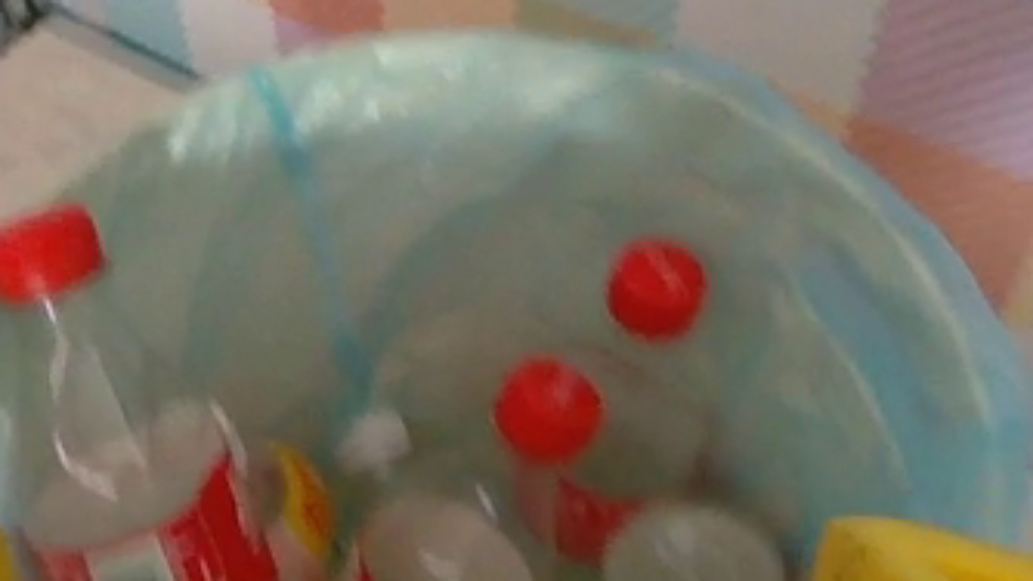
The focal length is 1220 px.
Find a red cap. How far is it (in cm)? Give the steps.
Location: (41, 254)
Edges: (32, 214), (53, 292)
Size in pixels = sqrt((53 - 32)**2 + (292 - 214)**2) = 81 px
Real size ~ 2.1 cm
Depth = focal length * real size / size in pixels = 1220 * 2.1 / 81 = 31.6 cm
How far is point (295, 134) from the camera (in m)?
0.394
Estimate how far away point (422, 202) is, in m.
0.410
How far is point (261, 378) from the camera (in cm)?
42.7
